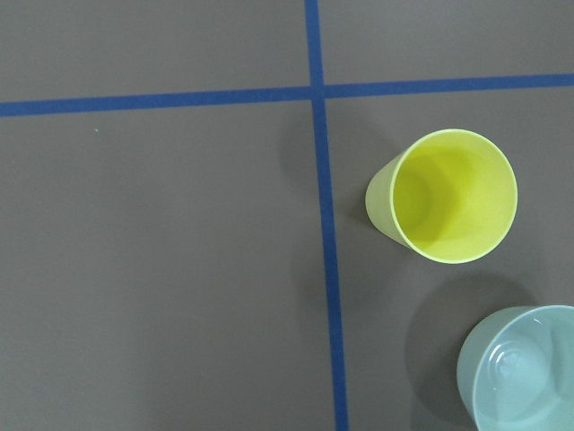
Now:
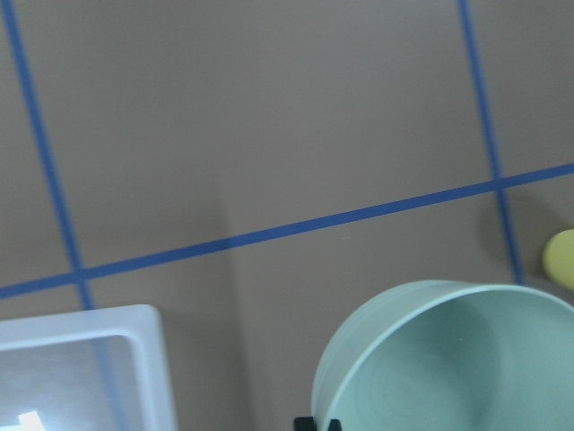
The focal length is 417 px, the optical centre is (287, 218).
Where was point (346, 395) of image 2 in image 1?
out of view
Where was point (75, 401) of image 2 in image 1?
out of view
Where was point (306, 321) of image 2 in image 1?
[30, 232]
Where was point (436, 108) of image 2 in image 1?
out of view
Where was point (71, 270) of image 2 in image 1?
out of view
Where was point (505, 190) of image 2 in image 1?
[325, 101]
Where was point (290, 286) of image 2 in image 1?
[13, 183]
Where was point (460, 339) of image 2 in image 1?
out of view
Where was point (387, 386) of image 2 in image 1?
out of view
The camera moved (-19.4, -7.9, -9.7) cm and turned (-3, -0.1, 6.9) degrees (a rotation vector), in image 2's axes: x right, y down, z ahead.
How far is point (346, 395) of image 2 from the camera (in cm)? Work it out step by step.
Match in image 1: out of view, so can't triangulate
Depth ≈ 20.9 cm
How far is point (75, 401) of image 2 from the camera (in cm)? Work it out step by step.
Match in image 1: out of view, so can't triangulate
Depth ≈ 36.6 cm
